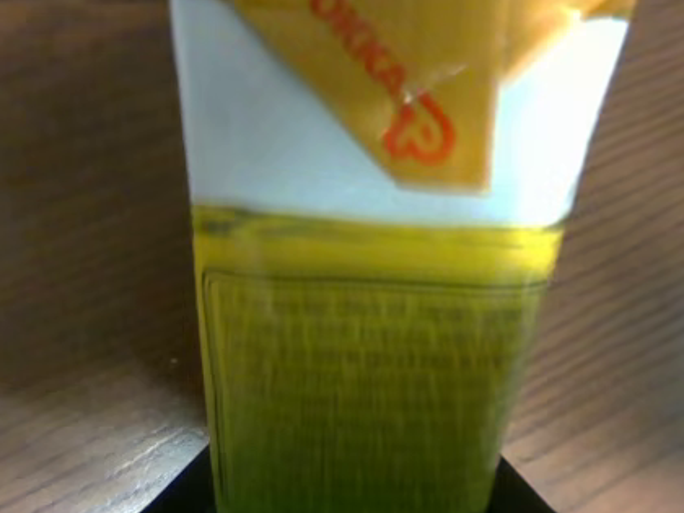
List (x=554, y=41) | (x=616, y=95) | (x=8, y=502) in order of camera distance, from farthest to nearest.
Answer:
(x=616, y=95) → (x=8, y=502) → (x=554, y=41)

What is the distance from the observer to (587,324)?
153 mm

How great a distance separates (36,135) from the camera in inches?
4.68

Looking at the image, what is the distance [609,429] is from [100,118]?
16.2 centimetres

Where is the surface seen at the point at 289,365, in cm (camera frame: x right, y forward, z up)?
(-0.6, 5.7, -1.2)

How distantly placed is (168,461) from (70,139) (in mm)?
79

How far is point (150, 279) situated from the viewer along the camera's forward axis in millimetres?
125

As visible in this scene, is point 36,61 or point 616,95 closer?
point 36,61

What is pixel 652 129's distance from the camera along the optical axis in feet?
0.52

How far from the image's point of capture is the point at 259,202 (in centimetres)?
5.6

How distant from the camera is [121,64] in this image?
0.12 meters

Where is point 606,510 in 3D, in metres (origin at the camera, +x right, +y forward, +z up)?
(0.078, 0.155, -0.075)

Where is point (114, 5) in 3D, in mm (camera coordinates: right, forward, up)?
(-53, 123, 59)

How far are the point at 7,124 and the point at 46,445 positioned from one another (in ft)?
0.24

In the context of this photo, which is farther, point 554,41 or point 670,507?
point 670,507

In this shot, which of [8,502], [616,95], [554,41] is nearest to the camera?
[554,41]

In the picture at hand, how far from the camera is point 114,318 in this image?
0.12 meters

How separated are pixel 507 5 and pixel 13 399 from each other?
126 mm

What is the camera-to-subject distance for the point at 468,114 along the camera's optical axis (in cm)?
5.4

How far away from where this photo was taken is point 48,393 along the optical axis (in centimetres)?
12.0

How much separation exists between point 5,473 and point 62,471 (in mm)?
12

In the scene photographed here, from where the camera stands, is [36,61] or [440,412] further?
[36,61]

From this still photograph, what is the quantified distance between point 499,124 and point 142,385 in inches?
4.12
